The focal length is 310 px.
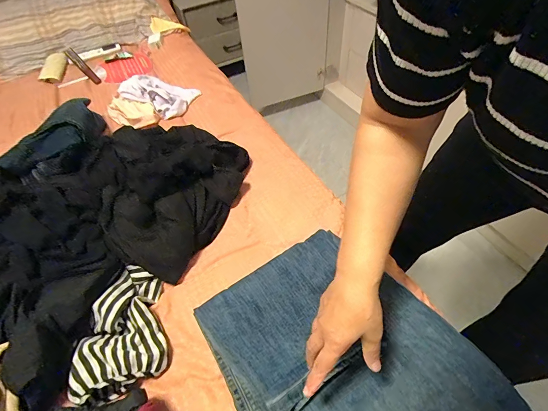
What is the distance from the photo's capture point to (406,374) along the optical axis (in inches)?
17.86

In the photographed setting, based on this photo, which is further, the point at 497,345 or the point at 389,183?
the point at 497,345

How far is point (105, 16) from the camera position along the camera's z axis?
1.290 meters

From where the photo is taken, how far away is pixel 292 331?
1.623ft

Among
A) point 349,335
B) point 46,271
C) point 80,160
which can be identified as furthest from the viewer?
point 80,160

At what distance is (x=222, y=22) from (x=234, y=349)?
72.74 inches

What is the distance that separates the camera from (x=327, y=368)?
1.229ft

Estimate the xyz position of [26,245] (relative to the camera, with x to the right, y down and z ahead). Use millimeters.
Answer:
(-453, 73, 576)

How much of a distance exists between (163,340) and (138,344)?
0.129 feet

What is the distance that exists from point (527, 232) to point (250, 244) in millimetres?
1028

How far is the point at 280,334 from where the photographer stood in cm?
48.8

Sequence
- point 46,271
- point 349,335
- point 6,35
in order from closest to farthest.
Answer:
point 349,335, point 46,271, point 6,35

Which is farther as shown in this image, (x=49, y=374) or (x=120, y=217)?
(x=120, y=217)

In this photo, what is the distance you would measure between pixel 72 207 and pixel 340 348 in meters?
0.565

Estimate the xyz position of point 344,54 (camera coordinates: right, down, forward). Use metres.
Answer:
(0.339, -0.725, 1.492)

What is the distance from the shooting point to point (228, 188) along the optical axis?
2.269ft

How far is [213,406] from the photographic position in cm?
46.2

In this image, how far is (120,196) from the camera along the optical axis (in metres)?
0.605

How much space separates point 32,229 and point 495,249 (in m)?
1.365

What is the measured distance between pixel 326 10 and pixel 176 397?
151.8 cm

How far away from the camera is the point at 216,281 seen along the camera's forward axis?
59.7 cm

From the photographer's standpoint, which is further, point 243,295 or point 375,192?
point 243,295

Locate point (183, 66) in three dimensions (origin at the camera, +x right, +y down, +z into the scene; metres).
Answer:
(-0.313, -0.480, 1.076)
